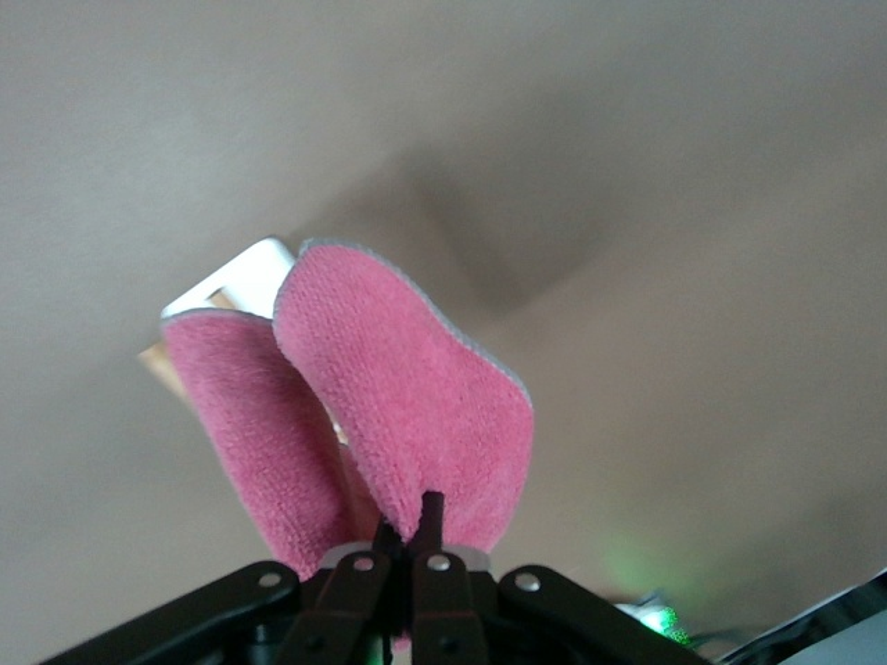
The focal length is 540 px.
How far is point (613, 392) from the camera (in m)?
0.53
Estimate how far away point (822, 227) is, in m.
0.49
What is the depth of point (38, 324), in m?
0.40
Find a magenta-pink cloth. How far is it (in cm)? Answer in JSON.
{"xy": [433, 414], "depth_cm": 17.3}
